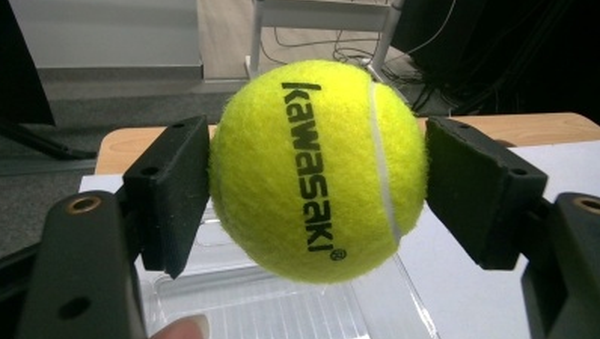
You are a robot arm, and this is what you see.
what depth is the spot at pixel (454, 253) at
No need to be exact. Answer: Maybe 12 in.
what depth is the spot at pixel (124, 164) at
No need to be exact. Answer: Maybe 14 in.
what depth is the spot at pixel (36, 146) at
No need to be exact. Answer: Maybe 42 in.
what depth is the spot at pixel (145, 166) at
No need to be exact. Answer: Maybe 3 in.
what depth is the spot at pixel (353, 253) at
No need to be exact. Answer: Maybe 3 in.
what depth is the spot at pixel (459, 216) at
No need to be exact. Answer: Maybe 4 in.
